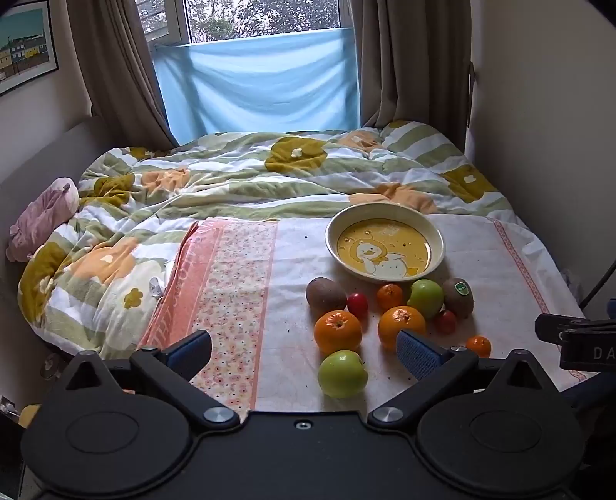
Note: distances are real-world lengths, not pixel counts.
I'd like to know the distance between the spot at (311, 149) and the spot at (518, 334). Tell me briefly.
Approximately 1000mm.

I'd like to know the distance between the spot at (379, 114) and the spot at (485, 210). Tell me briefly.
Approximately 790mm.

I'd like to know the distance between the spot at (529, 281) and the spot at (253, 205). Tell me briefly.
Approximately 846mm.

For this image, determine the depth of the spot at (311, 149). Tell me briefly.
About 1095mm.

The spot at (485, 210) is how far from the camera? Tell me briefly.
Somewhere near 793mm.

